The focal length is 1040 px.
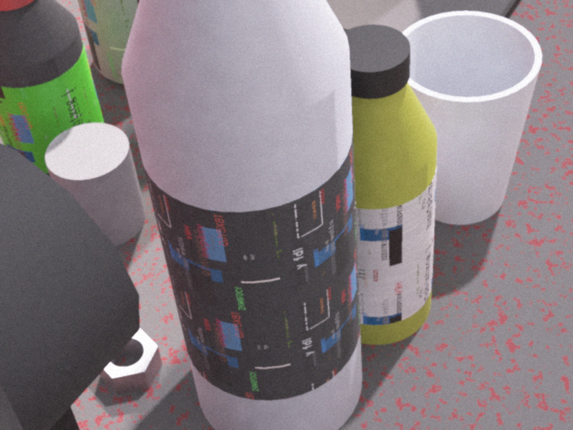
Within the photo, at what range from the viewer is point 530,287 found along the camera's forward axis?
1.660 feet

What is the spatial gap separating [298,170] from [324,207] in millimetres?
26

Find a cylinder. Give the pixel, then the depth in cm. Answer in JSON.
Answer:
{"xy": [99, 177], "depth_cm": 51.2}

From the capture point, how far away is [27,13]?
51.2 cm

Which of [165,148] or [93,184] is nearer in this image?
[165,148]

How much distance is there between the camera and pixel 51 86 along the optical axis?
529 millimetres

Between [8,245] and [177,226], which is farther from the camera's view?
[177,226]

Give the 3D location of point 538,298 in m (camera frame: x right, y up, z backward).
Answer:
(0.121, -0.040, -0.501)

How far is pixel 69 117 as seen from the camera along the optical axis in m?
0.55

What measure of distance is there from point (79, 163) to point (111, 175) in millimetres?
18

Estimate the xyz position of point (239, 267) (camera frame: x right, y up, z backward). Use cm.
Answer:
(-1.6, -1.9, -36.6)

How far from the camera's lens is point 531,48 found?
0.49m

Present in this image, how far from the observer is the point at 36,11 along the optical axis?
20.26 inches

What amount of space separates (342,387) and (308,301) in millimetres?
70

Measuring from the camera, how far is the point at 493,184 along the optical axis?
519 millimetres

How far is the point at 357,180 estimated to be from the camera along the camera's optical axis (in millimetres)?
414

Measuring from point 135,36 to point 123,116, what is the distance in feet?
0.96

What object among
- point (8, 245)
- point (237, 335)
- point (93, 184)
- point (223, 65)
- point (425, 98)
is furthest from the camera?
point (93, 184)

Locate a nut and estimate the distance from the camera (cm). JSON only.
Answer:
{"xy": [137, 371], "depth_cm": 47.2}
